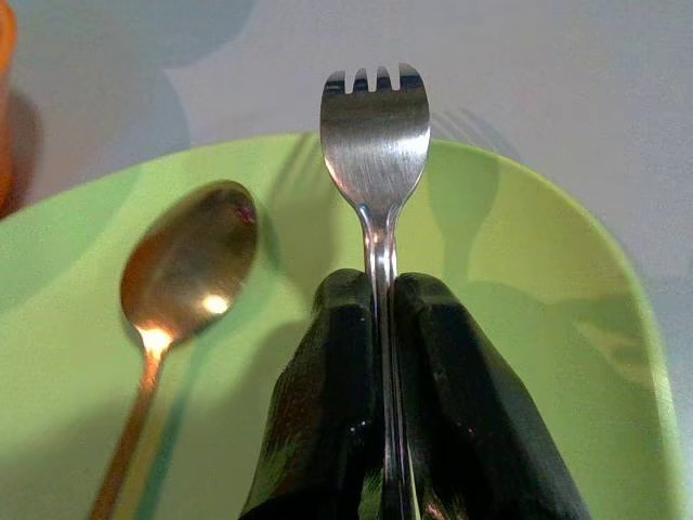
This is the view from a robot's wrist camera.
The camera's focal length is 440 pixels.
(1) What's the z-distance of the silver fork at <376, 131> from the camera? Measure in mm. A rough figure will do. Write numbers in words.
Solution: One hundred ten millimetres
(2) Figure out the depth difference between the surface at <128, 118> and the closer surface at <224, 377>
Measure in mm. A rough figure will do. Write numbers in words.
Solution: Eighty-one millimetres
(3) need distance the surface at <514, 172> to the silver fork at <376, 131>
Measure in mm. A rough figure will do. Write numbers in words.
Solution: Forty-six millimetres
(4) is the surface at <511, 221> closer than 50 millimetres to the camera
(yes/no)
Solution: No
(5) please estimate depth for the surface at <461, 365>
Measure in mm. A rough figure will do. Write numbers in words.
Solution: Sixty-six millimetres
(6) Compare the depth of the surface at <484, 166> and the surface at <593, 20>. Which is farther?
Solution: The surface at <593, 20>
